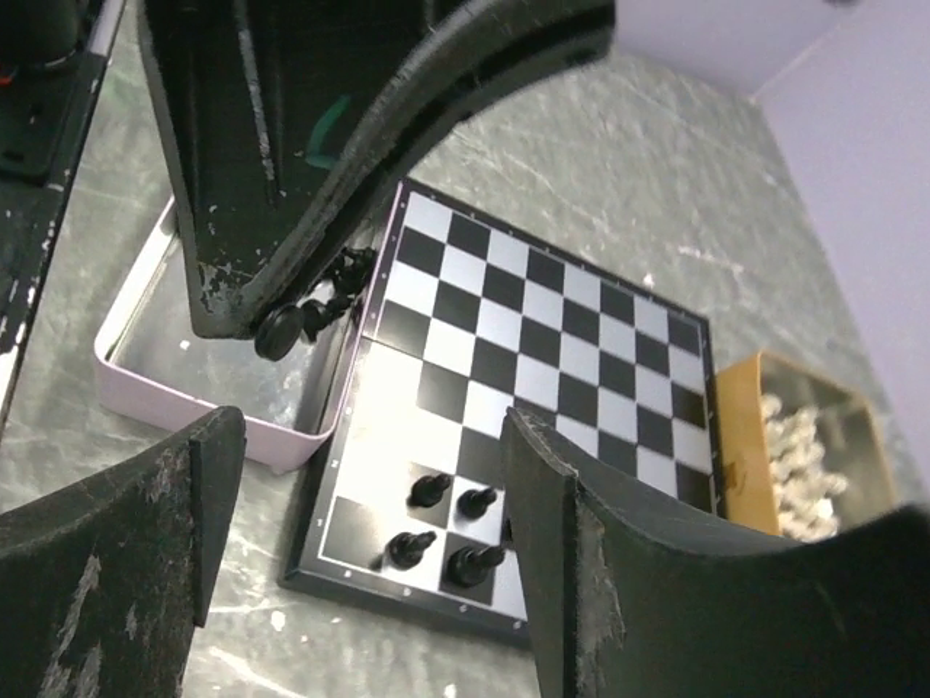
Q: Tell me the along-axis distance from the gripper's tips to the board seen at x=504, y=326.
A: approximately 197 millimeters
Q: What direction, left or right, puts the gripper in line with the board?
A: right
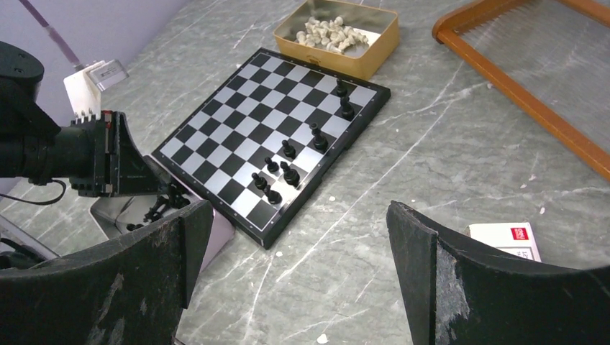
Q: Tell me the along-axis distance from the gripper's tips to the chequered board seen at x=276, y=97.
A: approximately 333 millimeters
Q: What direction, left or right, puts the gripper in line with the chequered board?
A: left
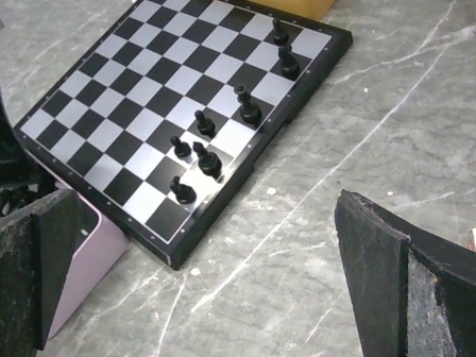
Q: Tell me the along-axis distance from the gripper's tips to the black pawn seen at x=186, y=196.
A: approximately 143 millimeters
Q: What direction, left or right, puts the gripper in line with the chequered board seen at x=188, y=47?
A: left
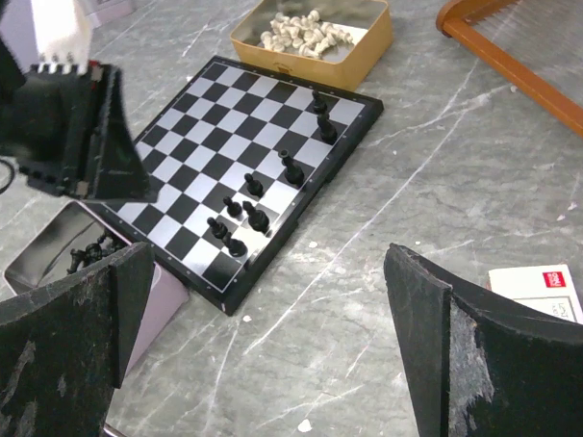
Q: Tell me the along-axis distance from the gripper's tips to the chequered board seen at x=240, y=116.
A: approximately 336 millimeters
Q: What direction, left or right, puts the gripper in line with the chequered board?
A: left
